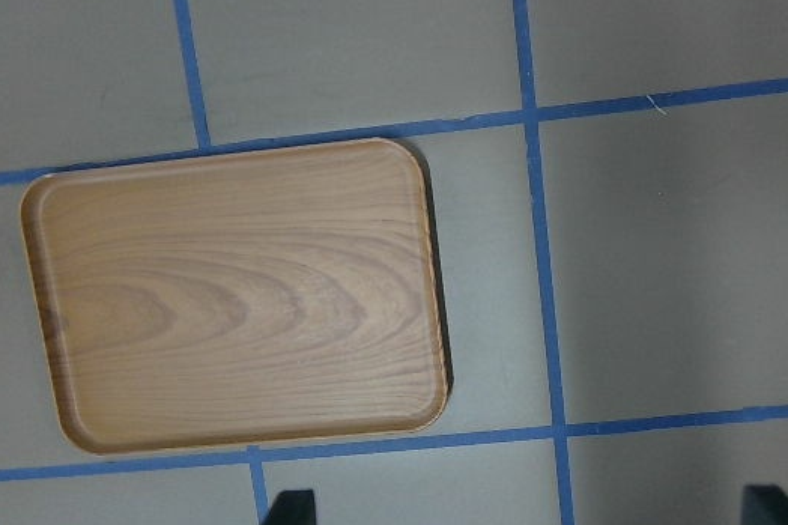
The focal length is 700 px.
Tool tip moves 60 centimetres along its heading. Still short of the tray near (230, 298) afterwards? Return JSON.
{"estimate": false}
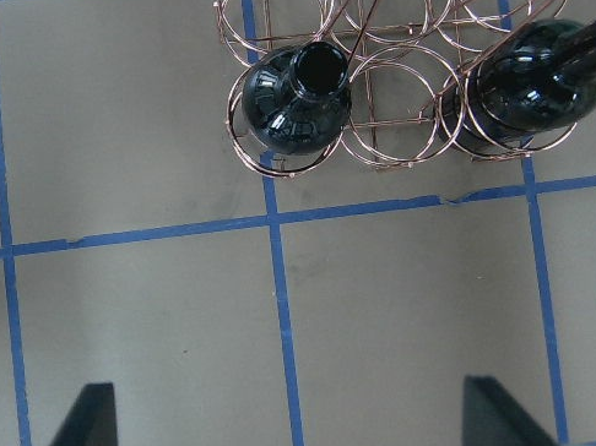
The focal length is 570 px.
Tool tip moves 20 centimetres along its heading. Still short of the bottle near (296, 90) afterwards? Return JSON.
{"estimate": false}
